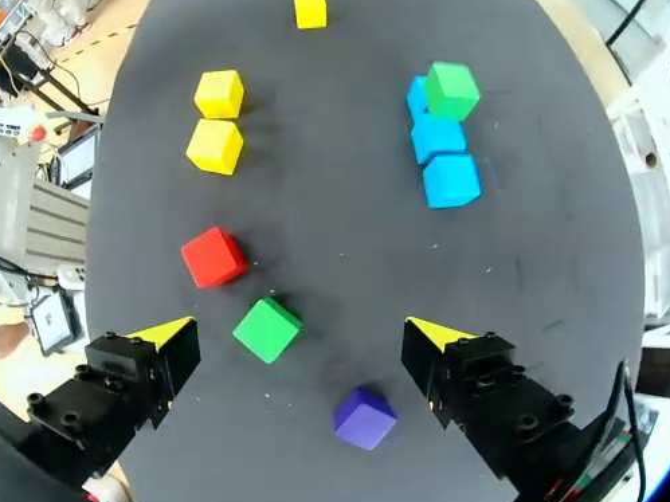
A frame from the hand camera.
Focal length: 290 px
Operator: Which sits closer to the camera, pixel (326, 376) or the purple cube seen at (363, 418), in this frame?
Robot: The purple cube seen at (363, 418)
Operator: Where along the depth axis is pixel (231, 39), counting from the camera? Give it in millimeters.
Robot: 220 millimetres
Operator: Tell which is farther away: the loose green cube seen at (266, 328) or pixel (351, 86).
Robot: Pixel (351, 86)
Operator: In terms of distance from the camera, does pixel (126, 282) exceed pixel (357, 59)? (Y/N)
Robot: N
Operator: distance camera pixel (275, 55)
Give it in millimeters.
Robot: 218 millimetres
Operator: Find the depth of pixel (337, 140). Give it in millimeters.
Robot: 209 millimetres
